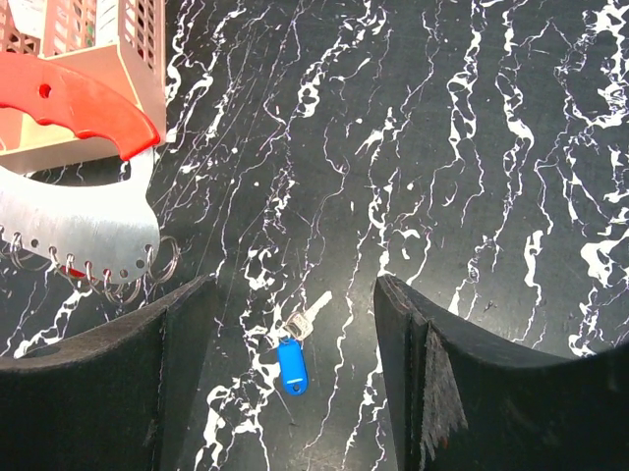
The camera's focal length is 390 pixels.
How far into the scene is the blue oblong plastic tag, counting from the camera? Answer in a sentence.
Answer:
The blue oblong plastic tag sits about 13.6 inches away.
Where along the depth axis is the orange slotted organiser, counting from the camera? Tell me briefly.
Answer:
Close to 14.5 inches.
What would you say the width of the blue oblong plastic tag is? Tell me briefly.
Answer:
About 0.9 inches, judging by the image.
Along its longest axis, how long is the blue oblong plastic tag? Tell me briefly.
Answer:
Probably 1.9 inches.
